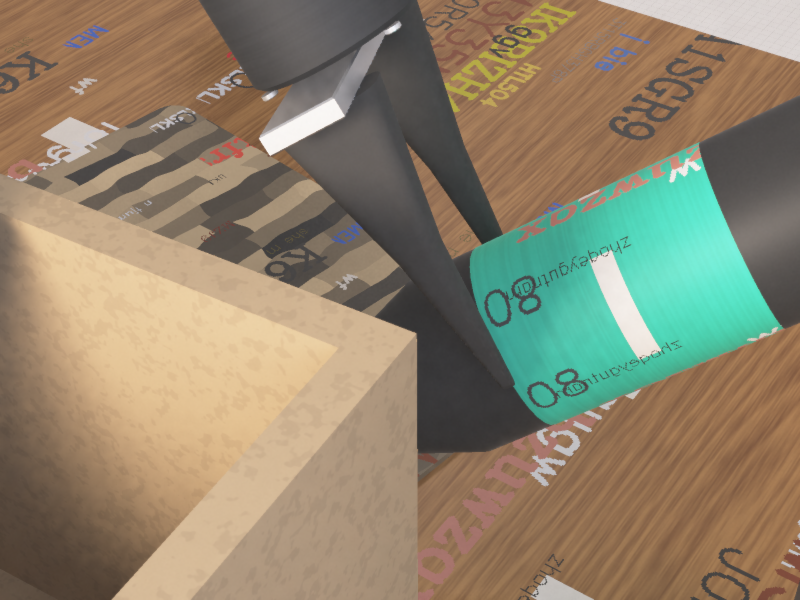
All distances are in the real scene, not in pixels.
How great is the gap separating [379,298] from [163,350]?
241 millimetres

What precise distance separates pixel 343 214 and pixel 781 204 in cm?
27.4

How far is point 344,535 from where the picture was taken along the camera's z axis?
0.296 meters

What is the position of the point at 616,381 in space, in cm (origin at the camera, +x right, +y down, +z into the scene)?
(6.3, 2.4, 39.5)

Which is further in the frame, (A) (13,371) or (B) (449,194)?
(B) (449,194)

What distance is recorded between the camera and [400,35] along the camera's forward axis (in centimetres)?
41.5

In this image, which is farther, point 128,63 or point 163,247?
point 128,63

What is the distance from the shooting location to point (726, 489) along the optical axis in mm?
485

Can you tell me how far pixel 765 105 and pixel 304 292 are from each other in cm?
43.2

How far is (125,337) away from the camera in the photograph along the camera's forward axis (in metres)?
0.332

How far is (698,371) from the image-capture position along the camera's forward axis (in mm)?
531

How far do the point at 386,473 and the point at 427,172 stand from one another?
344 mm

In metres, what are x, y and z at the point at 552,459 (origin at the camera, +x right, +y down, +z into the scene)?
(0.056, 0.058, 0.497)

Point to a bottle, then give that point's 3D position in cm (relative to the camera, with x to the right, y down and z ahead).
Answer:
(618, 289), at (6.1, -0.3, 38.1)

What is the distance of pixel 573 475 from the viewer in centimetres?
49.1

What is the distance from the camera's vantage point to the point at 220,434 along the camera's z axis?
13.19 inches

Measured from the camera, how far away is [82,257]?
321mm

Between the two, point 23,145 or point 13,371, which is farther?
point 23,145
